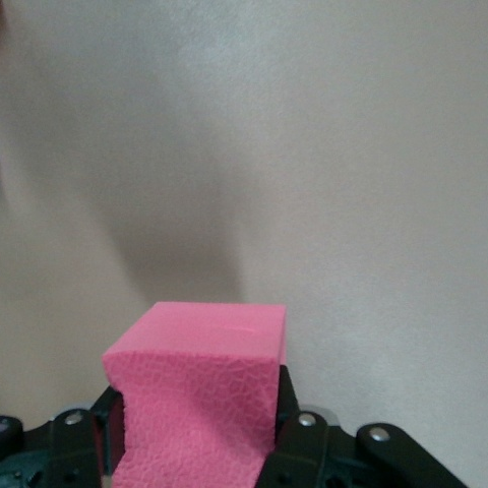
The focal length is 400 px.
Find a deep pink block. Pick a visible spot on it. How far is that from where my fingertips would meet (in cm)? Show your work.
Where the fingertips would meet: pixel (205, 397), depth ≈ 16.4 cm
Deep pink block: pixel (193, 368), depth ≈ 12.3 cm
Ahead = object depth − fingertip depth = 12.3 − 16.4 = -4.1 cm
Right of the fingertips ≈ -0.1 cm
Down from the fingertips ≈ -2.5 cm
Total distance = √(ahead² + right² + down²) = √((-4.1)² + (-0.1)² + (-2.5)²) = 4.8 cm
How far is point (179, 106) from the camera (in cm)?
24.3
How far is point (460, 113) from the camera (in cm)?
23.2
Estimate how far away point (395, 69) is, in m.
0.231
